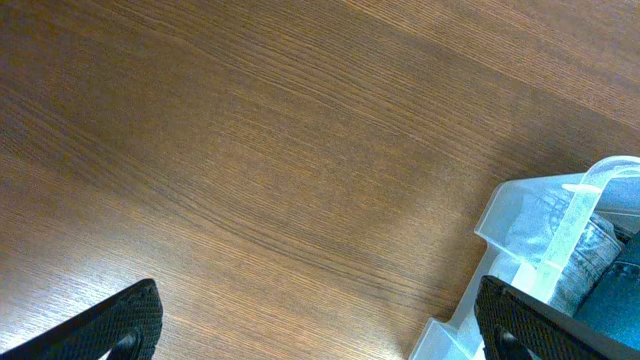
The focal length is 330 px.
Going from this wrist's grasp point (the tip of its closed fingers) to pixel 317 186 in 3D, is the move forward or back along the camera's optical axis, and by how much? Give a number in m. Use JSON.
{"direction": "forward", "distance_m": 0.251}

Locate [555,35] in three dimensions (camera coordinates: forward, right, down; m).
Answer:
(0.348, 0.254, -0.158)

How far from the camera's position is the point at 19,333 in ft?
1.12

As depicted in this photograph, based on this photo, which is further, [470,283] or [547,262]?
[470,283]

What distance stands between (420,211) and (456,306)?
0.371 ft

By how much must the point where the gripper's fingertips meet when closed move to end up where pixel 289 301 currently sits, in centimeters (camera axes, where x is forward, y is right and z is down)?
(25.4, -3.3, 9.6)

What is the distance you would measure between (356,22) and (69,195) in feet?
1.16

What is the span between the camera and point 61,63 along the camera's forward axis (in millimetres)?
334

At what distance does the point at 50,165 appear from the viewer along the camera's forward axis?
337 millimetres

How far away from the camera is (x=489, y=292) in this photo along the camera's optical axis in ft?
0.29

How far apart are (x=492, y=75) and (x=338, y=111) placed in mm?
171

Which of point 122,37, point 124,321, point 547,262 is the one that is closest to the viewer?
point 124,321

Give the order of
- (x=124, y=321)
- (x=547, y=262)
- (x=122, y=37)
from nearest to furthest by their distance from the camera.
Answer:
(x=124, y=321) → (x=547, y=262) → (x=122, y=37)

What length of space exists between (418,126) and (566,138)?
0.17m

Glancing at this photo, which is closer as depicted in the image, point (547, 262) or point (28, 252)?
point (547, 262)

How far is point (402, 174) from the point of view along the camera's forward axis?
0.35m

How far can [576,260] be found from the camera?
0.32 meters

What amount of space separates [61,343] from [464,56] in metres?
0.39

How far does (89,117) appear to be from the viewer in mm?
337

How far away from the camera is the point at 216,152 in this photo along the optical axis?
0.34m

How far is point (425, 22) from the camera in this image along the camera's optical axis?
0.34 meters

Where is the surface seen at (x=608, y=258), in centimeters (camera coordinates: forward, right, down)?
(31.5, 28.2, 7.6)

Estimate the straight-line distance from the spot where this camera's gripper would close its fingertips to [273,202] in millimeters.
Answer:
255

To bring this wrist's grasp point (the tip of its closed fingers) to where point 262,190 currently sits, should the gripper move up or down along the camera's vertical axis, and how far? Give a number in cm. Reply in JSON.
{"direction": "up", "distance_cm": 2.4}

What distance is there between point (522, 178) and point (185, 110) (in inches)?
14.55

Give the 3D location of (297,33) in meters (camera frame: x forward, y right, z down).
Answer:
(0.340, -0.025, -0.155)
